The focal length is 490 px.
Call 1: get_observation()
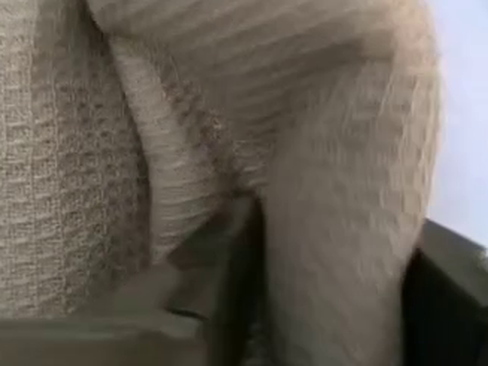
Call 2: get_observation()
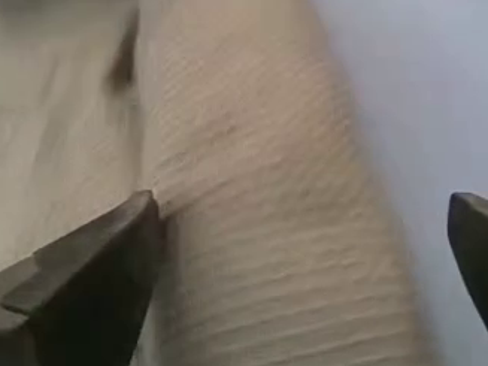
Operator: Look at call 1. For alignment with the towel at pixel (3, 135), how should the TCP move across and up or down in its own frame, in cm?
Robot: left: 5.7 cm, up: 2.6 cm
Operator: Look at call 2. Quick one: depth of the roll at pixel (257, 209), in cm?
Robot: approximately 11.2 cm
